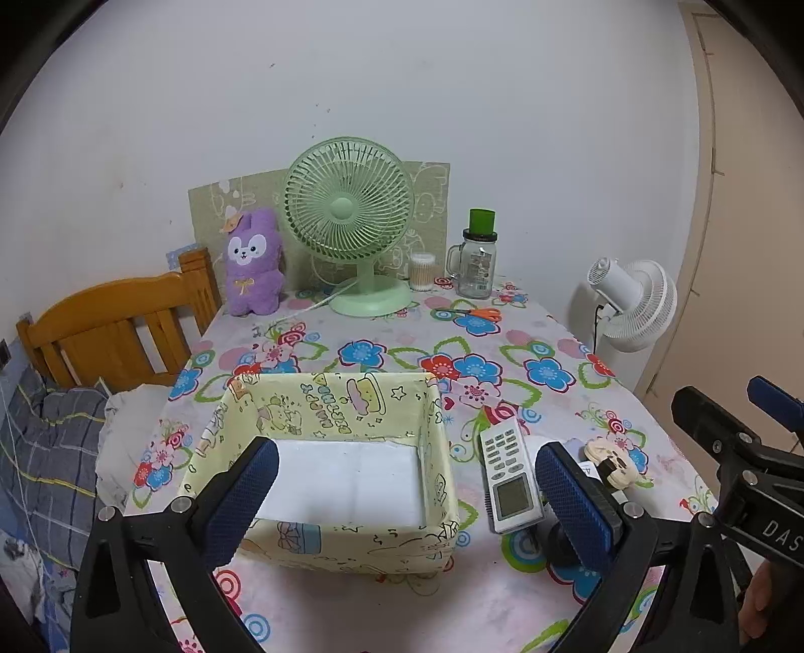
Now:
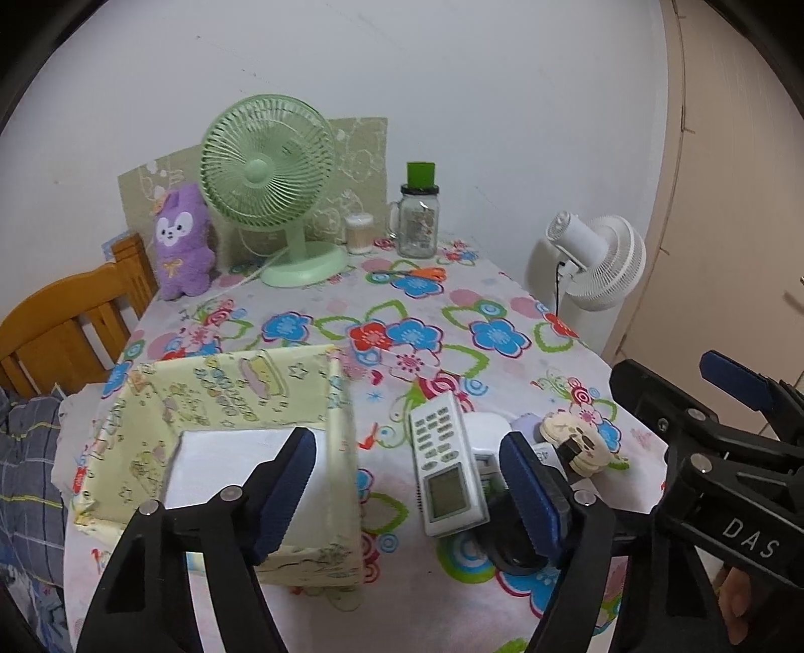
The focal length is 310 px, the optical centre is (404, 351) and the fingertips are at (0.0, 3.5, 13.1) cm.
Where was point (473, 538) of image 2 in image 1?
[529, 536]
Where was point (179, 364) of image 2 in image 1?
[284, 379]
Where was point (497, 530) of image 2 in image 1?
[550, 529]
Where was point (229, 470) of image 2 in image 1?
[318, 476]
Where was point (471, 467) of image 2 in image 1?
[532, 477]
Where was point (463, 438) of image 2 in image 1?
[526, 454]
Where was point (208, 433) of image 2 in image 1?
[296, 441]
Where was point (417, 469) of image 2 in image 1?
[487, 479]
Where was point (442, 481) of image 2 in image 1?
[509, 488]
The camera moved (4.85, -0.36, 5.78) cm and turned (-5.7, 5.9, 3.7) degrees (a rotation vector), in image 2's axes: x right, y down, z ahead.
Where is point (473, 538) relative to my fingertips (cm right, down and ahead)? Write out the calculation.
In image 1: (529, 536)
Lens distortion: too large to triangulate
Depth ≈ 20.4 cm
Right of the camera ≈ 5.3 cm
Down from the camera ≈ 14.6 cm
From the fingertips = (right, down, depth) - fingertips = (5.3, 14.6, 20.4) - (0.0, 3.5, 13.1) = (5.3, 11.1, 7.3) cm
Between the fingers? no
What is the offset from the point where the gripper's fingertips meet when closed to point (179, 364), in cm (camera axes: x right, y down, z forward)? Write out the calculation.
In image 1: (284, 379)
Lens distortion: too large to triangulate
Depth ≈ 20.9 cm
Right of the camera ≈ -19.0 cm
Down from the camera ≈ 1.2 cm
From the fingertips = (right, down, depth) - fingertips = (-19.0, 1.2, 20.9) - (0.0, 3.5, 13.1) = (-19.0, -2.3, 7.8) cm
Between the fingers? no
